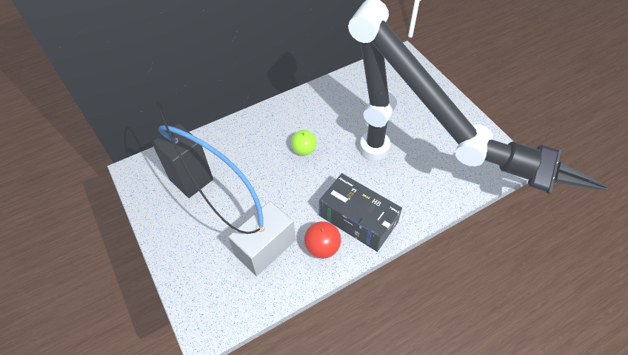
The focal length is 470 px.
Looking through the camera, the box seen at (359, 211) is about 1.05 metres away.
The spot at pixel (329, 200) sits 1.07 metres from the camera.
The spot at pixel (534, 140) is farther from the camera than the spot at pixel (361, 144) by 1.21 metres.
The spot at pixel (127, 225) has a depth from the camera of 2.18 metres.
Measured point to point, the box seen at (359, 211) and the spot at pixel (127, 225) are 1.50 metres apart.
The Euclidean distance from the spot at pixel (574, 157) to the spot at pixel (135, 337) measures 2.22 metres.
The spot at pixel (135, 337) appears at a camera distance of 1.89 metres.
